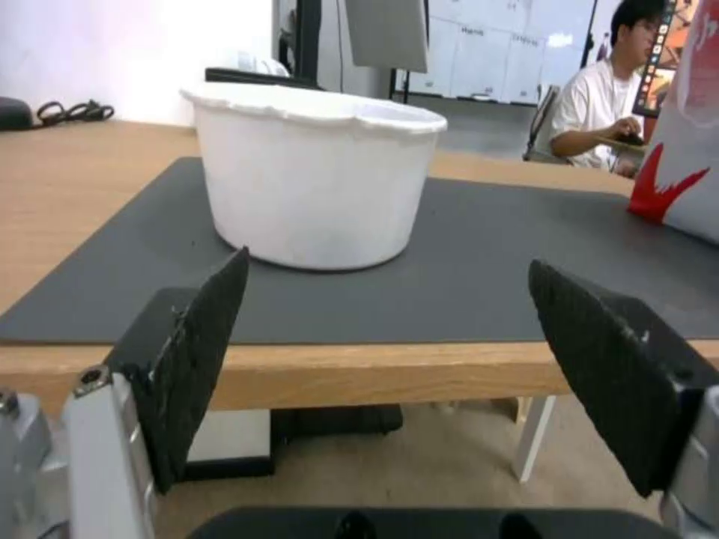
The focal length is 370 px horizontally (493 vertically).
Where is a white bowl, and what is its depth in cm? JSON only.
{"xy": [315, 174], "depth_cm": 26.6}
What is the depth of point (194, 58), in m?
0.75
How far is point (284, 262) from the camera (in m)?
0.30
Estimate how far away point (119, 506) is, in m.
0.06
